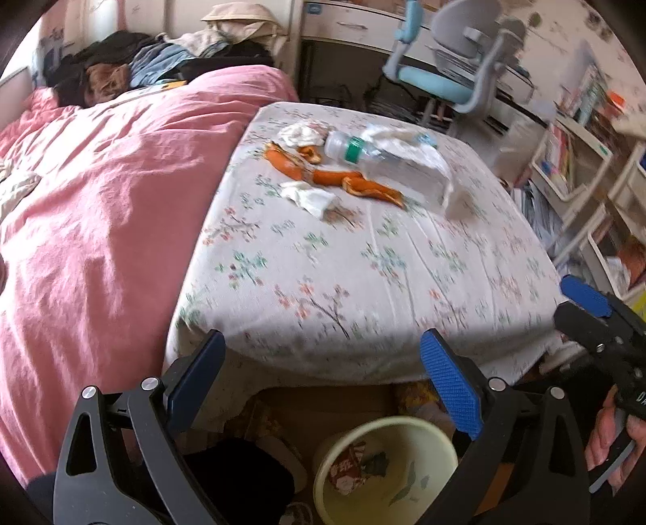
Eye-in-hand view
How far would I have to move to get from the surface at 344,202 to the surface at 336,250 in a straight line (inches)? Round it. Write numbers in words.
three inches
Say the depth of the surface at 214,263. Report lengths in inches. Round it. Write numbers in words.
eight inches
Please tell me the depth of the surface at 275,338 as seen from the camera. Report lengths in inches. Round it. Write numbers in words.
seven inches
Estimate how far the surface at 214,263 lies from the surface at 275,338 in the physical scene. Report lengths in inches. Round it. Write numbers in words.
three inches
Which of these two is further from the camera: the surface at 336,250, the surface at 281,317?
the surface at 336,250
